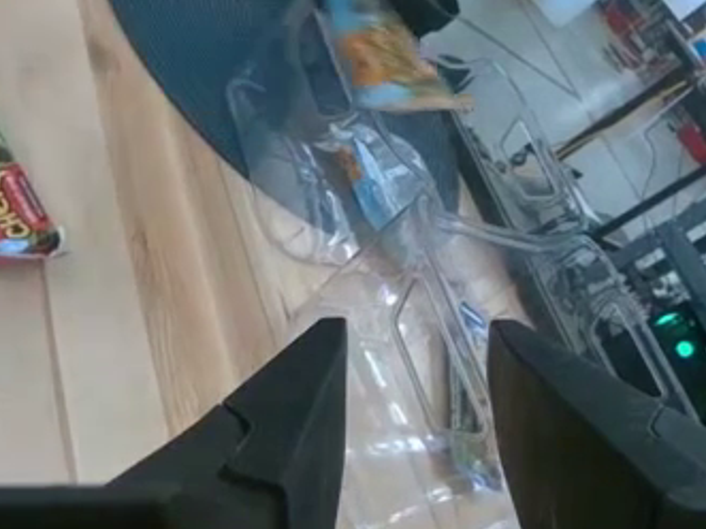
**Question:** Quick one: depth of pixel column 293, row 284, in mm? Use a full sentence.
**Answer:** Measured from the camera, pixel column 293, row 284 is 410 millimetres away.

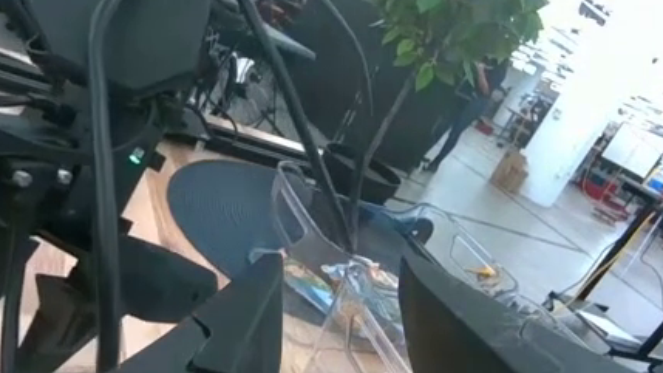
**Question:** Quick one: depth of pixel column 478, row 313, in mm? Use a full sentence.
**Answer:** Measured from the camera, pixel column 478, row 313 is 78 millimetres away.

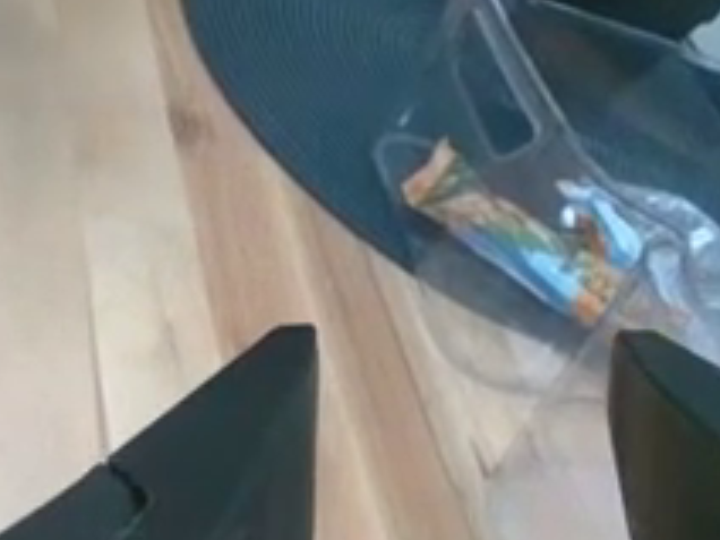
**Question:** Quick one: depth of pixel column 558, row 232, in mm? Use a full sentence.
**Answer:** Measured from the camera, pixel column 558, row 232 is 413 millimetres away.

